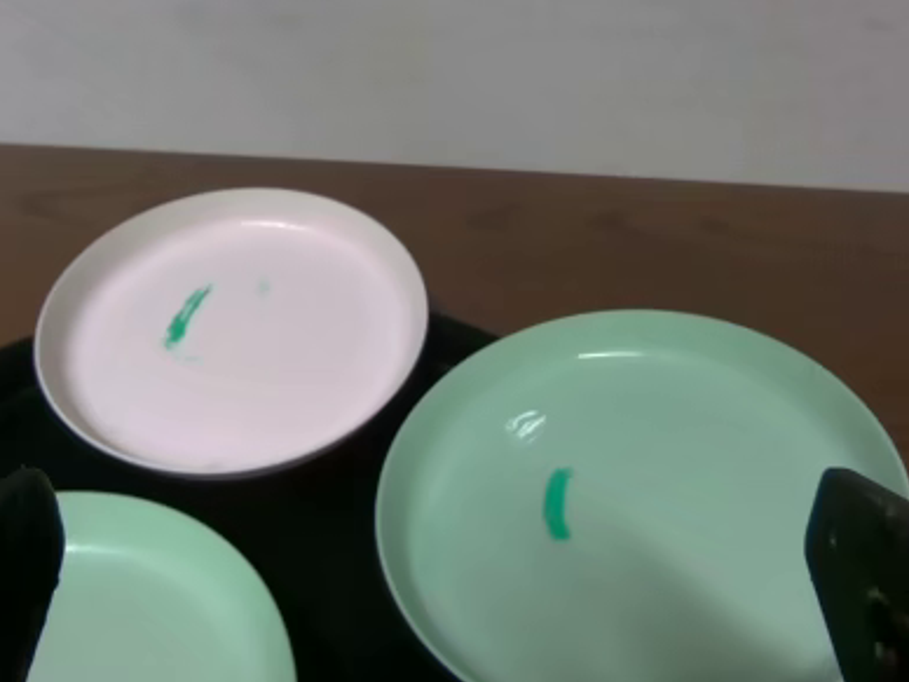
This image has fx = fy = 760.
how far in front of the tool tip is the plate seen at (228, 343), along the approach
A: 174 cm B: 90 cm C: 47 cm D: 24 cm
D
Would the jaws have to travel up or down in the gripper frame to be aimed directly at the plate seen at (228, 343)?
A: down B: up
A
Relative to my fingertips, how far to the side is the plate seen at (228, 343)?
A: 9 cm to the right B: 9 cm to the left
B
